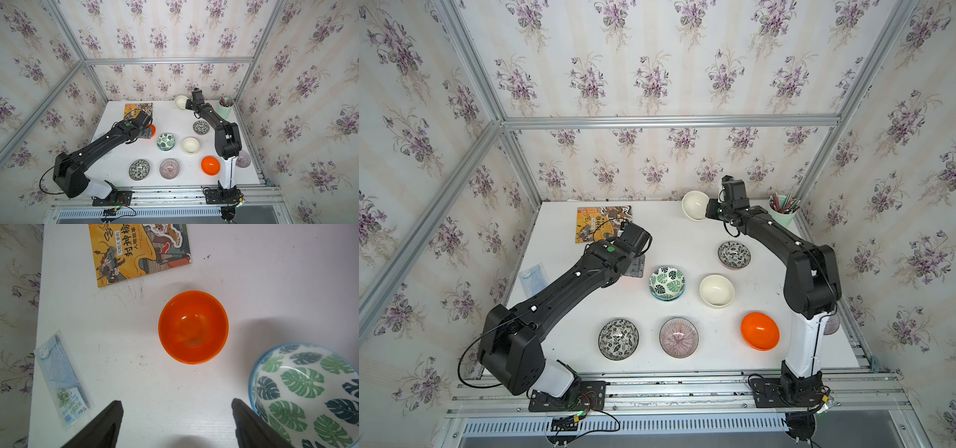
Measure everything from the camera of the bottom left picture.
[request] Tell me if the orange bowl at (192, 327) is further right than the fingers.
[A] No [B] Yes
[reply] [B] Yes
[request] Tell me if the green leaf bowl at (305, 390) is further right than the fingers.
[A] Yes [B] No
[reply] [A] Yes
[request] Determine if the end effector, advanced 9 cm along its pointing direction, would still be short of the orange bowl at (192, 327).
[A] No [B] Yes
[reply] [B] Yes
